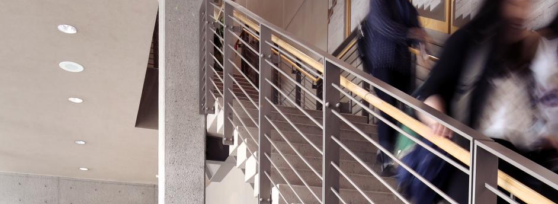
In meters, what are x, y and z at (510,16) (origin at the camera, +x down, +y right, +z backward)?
(-0.35, 0.96, -3.04)

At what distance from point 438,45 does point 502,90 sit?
130 centimetres

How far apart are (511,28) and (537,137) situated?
1.53 ft

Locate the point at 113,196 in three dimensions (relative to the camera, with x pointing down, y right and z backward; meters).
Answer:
(2.18, -3.82, -17.11)

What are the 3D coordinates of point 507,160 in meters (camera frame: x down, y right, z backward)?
(0.13, 0.49, -1.60)

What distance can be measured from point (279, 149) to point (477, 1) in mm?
1520

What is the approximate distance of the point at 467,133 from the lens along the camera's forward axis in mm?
1776

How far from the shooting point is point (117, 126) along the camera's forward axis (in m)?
11.2

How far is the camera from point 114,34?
7149 millimetres

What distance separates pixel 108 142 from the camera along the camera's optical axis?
1238cm

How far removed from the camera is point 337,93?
108 inches

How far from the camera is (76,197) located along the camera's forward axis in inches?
661

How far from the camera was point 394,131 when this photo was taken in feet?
10.7

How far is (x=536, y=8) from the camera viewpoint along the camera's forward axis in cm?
370

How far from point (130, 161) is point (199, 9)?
9210mm

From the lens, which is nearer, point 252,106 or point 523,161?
point 523,161

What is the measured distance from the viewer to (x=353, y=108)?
6305 mm

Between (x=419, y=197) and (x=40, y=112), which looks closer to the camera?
(x=419, y=197)

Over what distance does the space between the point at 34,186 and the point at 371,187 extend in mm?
13849

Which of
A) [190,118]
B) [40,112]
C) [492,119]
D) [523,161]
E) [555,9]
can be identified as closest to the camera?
[523,161]

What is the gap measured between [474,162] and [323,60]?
3.64ft

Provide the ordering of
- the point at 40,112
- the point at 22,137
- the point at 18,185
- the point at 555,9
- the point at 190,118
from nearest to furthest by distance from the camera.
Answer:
the point at 555,9 < the point at 190,118 < the point at 40,112 < the point at 22,137 < the point at 18,185

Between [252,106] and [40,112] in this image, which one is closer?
[252,106]
